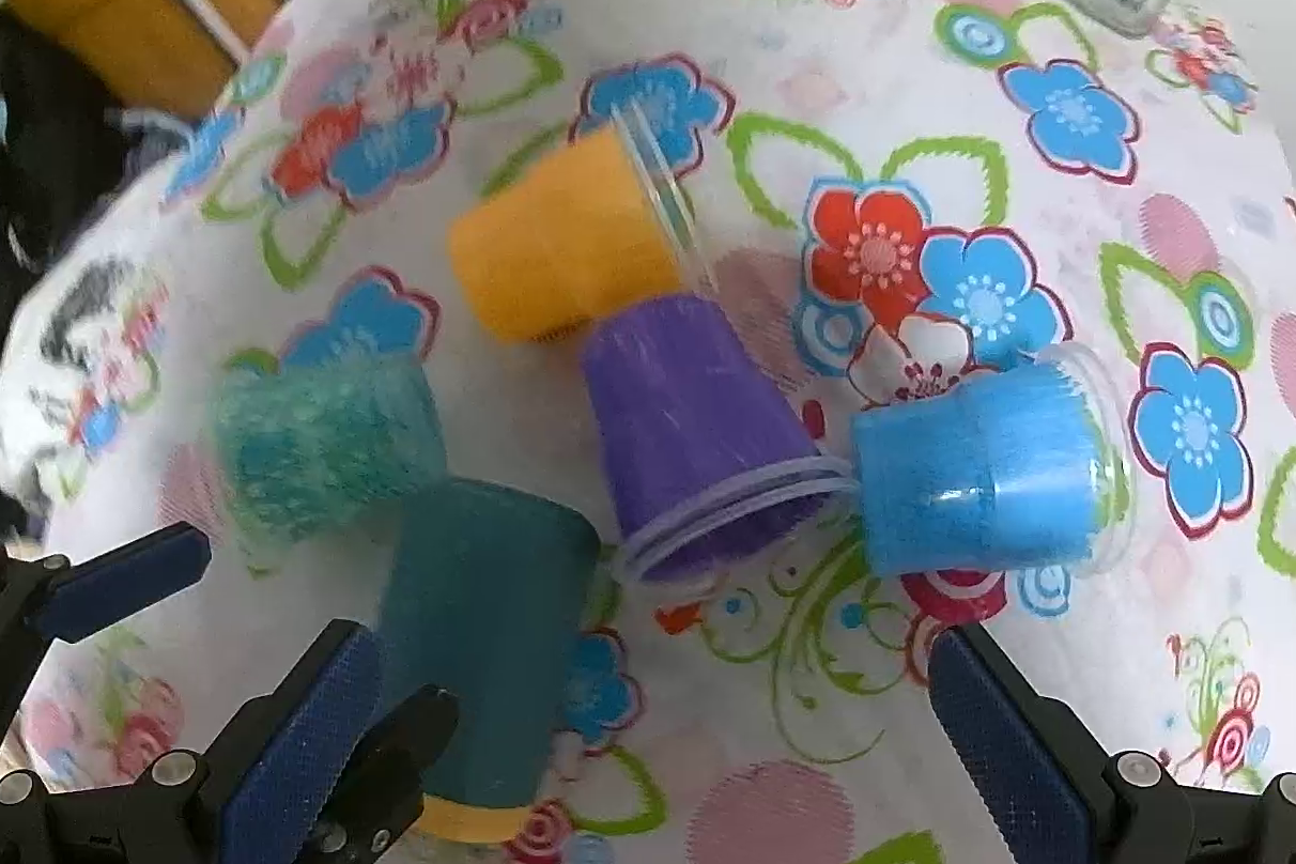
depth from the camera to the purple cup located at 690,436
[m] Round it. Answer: I'd estimate 0.17 metres.
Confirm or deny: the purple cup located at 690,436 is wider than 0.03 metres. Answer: yes
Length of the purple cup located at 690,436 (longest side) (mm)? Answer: My estimate is 93 millimetres.
